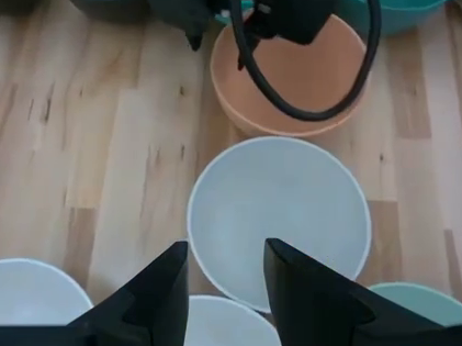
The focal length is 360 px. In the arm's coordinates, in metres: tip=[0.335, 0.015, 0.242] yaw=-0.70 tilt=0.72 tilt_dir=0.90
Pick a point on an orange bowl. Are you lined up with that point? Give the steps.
Orange bowl: pixel (310, 73)
Going straight down, the gripper lands at: (211, 304)
Error right in the image: about 0.111 m
Error up in the image: about 0.240 m
Image right, in the arm's axes = (cos(yaw), sin(yaw)) = (cos(-0.70), sin(-0.70)) = (0.765, -0.644)
Image up, in the arm's axes = (-sin(yaw), cos(yaw)) = (0.644, 0.765)
Move = error right * image right + error up * image up = 0.111 * (0.765, -0.644) + 0.240 * (0.644, 0.765) = (0.239, 0.112) m
New position = tip + move = (0.335, 0.015) + (0.239, 0.112) = (0.574, 0.127) m
Distance to move = sqrt(0.239^2 + 0.112^2) = 0.264 m
Lined up (within 0.02 m)? 0.264 >= 0.02, so no
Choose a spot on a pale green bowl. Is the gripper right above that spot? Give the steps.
Pale green bowl: pixel (434, 305)
Going straight down, the gripper lands at: (211, 304)
Error right in the image: about 0.168 m
Error up in the image: about -0.004 m
Image right, in the arm's axes = (cos(yaw), sin(yaw)) = (cos(-0.70), sin(-0.70)) = (0.765, -0.644)
Image up, in the arm's axes = (-sin(yaw), cos(yaw)) = (0.644, 0.765)
Move = error right * image right + error up * image up = 0.168 * (0.765, -0.644) + (-0.004) * (0.644, 0.765) = (0.126, -0.111) m
New position = tip + move = (0.335, 0.015) + (0.126, -0.111) = (0.461, -0.096) m
Distance to move = sqrt(0.126^2 + (-0.111)^2) = 0.168 m
Lined up (within 0.02 m)? 0.168 >= 0.02, so no
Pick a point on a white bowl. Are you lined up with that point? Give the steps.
White bowl: pixel (17, 290)
Going straight down, the gripper lands at: (211, 304)
Error right in the image: about -0.167 m
Error up in the image: about 0.011 m
Image right, in the arm's axes = (cos(yaw), sin(yaw)) = (cos(-0.70), sin(-0.70)) = (0.765, -0.644)
Image up, in the arm's axes = (-sin(yaw), cos(yaw)) = (0.644, 0.765)
Move = error right * image right + error up * image up = -0.167 * (0.765, -0.644) + 0.011 * (0.644, 0.765) = (-0.121, 0.116) m
New position = tip + move = (0.335, 0.015) + (-0.121, 0.116) = (0.214, 0.131) m
Distance to move = sqrt((-0.121)^2 + 0.116^2) = 0.168 m
Lined up (within 0.02 m)? 0.168 >= 0.02, so no
